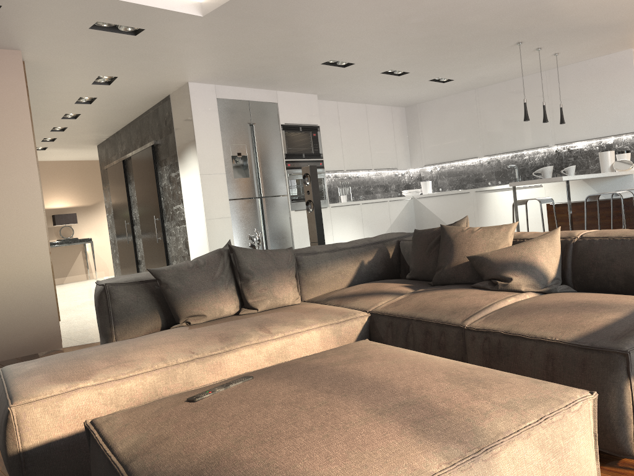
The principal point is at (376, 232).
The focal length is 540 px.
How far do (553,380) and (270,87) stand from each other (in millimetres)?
5678

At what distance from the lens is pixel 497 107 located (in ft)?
26.4

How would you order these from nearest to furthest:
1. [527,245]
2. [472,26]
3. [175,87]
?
[527,245], [472,26], [175,87]

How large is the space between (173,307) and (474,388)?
1831mm

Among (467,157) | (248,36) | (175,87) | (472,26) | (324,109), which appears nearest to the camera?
(248,36)

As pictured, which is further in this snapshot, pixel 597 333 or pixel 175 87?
pixel 175 87

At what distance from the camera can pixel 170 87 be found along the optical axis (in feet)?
20.3

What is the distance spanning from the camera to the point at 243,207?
6.51 meters

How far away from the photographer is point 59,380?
2041 millimetres

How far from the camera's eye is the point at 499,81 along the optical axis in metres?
7.89

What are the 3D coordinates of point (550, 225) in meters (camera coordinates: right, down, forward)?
(2.33, -0.10, 7.33)

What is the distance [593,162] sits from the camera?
752cm

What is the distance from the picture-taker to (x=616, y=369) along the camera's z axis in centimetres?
174

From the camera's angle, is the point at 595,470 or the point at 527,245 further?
the point at 527,245

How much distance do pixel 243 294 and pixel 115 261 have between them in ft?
25.7

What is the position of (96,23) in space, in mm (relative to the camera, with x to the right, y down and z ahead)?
(-2167, -1611, 4208)

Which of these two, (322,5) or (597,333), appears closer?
(597,333)

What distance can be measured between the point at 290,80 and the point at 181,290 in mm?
4315

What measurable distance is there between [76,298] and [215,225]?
349 cm

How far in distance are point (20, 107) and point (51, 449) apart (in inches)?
142

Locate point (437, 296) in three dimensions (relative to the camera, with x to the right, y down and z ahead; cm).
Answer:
(30, 32, 270)

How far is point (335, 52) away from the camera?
555cm

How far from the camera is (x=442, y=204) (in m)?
8.49
